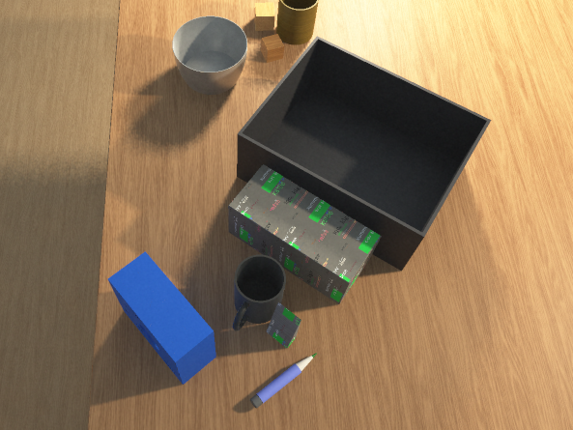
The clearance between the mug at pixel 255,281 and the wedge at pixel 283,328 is 0.2 inches.
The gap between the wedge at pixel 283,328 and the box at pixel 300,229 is 3.4 inches.
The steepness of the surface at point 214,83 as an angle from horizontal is 81 deg.
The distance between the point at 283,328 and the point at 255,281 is 4.3 inches.
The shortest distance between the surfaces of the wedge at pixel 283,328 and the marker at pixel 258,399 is 1.1 inches.
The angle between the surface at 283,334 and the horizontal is 77 deg.
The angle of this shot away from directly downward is 28 deg.
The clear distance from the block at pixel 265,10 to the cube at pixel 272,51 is 1.8 inches.
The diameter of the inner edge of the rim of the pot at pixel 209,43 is 5.6 inches.
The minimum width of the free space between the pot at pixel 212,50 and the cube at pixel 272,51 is 1.9 inches.
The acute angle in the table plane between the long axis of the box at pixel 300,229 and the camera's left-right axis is 34 deg.
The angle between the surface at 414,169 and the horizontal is 0 deg.
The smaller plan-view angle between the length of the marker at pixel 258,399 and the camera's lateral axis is 40 deg.
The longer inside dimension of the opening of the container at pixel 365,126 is 12.9 inches.
